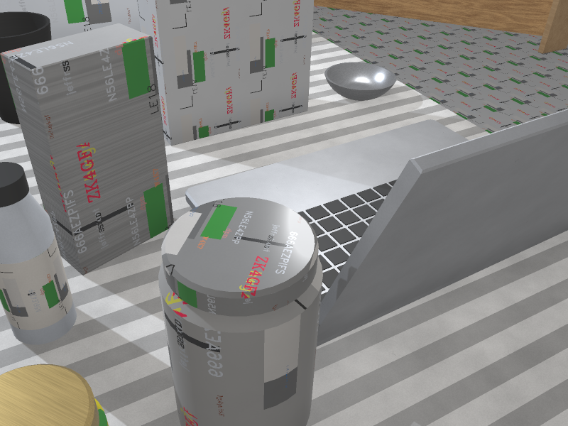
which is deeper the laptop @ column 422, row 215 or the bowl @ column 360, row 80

the bowl

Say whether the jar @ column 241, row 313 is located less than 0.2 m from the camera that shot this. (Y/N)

N

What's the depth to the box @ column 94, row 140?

0.391 m

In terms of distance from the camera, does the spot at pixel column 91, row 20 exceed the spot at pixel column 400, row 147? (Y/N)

Y

